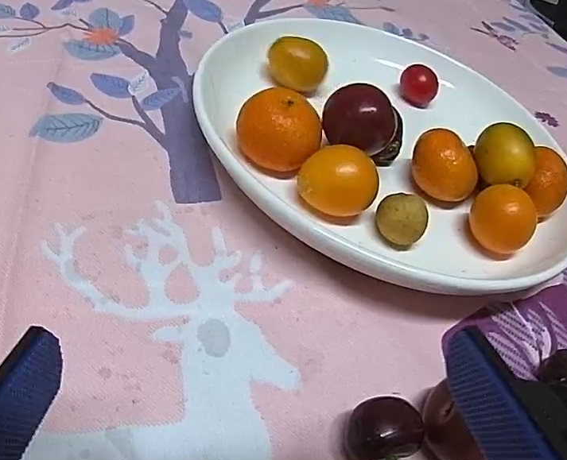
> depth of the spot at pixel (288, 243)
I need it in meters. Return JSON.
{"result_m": 0.236}
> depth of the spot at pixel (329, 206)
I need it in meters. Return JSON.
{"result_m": 0.232}
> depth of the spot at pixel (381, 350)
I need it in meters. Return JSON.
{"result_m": 0.207}
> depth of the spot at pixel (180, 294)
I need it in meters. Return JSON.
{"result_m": 0.202}
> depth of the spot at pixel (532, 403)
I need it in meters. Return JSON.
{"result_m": 0.082}
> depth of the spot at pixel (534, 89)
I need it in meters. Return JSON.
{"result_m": 0.458}
